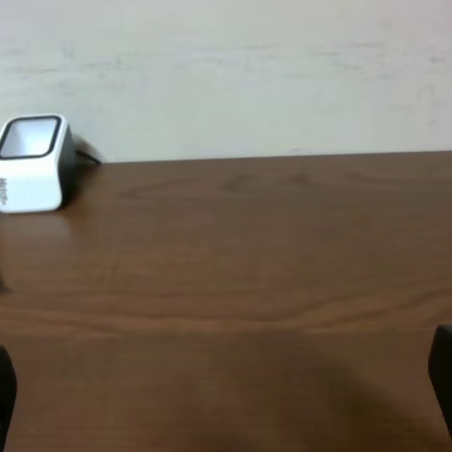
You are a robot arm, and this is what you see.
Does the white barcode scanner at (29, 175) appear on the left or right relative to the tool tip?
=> left
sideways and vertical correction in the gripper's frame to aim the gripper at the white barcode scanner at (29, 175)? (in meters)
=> left: 0.213 and down: 0.072
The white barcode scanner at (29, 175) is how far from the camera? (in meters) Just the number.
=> 0.470
